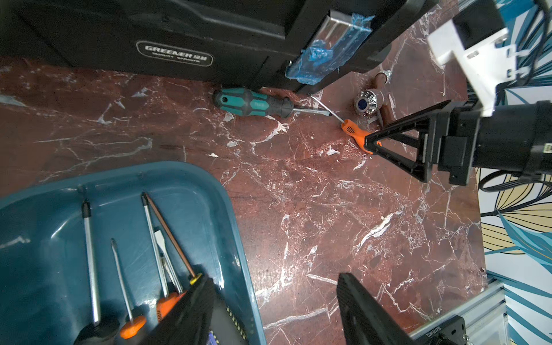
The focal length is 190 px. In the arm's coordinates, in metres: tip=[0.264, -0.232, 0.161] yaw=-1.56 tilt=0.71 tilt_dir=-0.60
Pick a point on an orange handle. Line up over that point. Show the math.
Orange handle: at (165, 303)
Spot straight below the gripper: (233, 241)
Offset right in the picture ≈ -0.052 m
Offset up in the picture ≈ -0.057 m
Picture right, in the arm's axes = (cos(yaw), sin(yaw)) = (cos(-1.56), sin(-1.56)) = (0.011, -1.000)
Picture up, in the arm's axes = (-sin(yaw), cos(yaw)) = (1.000, 0.011)
Move = offset right · picture right + offset up · picture up = -0.052 · (0.011, -1.000) + (-0.057) · (1.000, 0.011) = (-0.058, 0.051) m
Goal = tip + move = (0.264, -0.232) + (-0.058, 0.051) = (0.206, -0.181) m
Length of the move = √((-0.058)² + 0.051²) = 0.077 m
Lined up before the move (within 0.02 m)? 0.077 ≥ 0.02, so no
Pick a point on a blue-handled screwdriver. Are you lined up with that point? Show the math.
Blue-handled screwdriver: at (242, 102)
Spot straight below the gripper: (233, 241)
Offset right in the picture ≈ 0.016 m
Offset up in the picture ≈ 0.135 m
Picture right, in the arm's axes = (cos(yaw), sin(yaw)) = (cos(-1.56), sin(-1.56)) = (0.011, -1.000)
Picture up, in the arm's axes = (-sin(yaw), cos(yaw)) = (1.000, 0.011)
Move = offset right · picture right + offset up · picture up = 0.016 · (0.011, -1.000) + 0.135 · (1.000, 0.011) = (0.135, -0.015) m
Goal = tip + move = (0.264, -0.232) + (0.135, -0.015) = (0.399, -0.247) m
Length of the move = √(0.135² + (-0.015)²) = 0.136 m
Lined up (within 0.02 m)? 0.136 ≥ 0.02, so no
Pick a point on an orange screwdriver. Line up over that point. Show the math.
Orange screwdriver: at (133, 331)
Spot straight below the gripper: (233, 241)
Offset right in the picture ≈ -0.077 m
Offset up in the picture ≈ -0.074 m
Picture right, in the arm's axes = (cos(yaw), sin(yaw)) = (cos(-1.56), sin(-1.56)) = (0.011, -1.000)
Picture up, in the arm's axes = (-sin(yaw), cos(yaw)) = (1.000, 0.011)
Move = offset right · picture right + offset up · picture up = -0.077 · (0.011, -1.000) + (-0.074) · (1.000, 0.011) = (-0.075, 0.076) m
Goal = tip + move = (0.264, -0.232) + (-0.075, 0.076) = (0.189, -0.156) m
Length of the move = √((-0.075)² + 0.076²) = 0.107 m
Lined up before the move (within 0.02 m)? 0.107 ≥ 0.02, so no
